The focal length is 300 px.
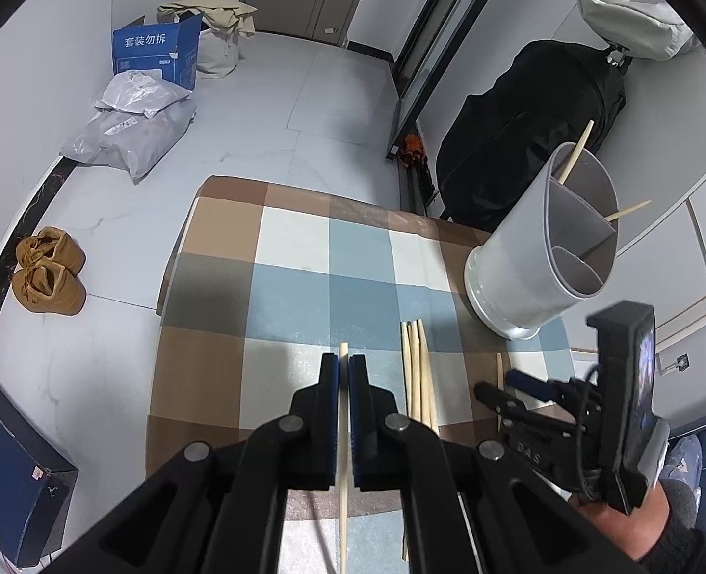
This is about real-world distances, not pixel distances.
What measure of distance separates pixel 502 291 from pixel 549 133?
1.042ft

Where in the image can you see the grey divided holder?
[538, 260]

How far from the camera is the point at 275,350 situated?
0.670ft

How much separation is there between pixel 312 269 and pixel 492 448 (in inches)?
8.01

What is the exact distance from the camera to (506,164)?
441 millimetres

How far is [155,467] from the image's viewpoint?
0.440 ft

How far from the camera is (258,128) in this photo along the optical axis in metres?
0.96

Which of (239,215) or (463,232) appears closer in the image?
(239,215)

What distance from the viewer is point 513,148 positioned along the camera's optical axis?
0.42 metres

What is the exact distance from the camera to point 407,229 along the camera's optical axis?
311 millimetres

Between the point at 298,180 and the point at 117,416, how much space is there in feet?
2.63

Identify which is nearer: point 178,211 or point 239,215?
point 239,215

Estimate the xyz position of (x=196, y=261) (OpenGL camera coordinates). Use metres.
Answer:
(-0.121, 0.020, -0.213)

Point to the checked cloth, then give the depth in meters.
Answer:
[293,280], 0.236 meters

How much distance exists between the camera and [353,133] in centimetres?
111.7

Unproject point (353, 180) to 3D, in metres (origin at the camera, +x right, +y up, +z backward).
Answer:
(0.002, 0.352, -0.960)

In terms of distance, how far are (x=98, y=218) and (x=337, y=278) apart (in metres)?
0.77

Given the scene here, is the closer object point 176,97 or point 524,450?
point 524,450

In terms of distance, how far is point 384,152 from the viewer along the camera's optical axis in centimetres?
110.8
